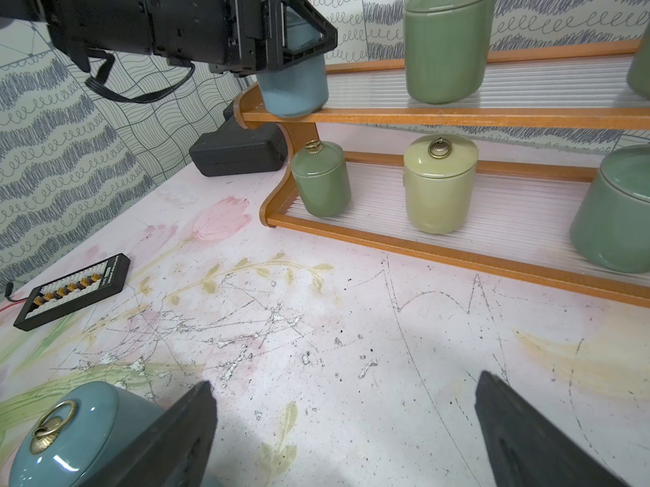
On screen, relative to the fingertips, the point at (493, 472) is lower.
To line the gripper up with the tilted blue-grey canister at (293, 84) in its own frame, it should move 2.2 in left and 3.7 in up.
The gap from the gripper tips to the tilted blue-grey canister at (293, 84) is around 11.1 in.
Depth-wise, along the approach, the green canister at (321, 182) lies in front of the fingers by 11.2 in.
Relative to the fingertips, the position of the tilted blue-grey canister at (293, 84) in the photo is higher.
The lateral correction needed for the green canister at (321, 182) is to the left.
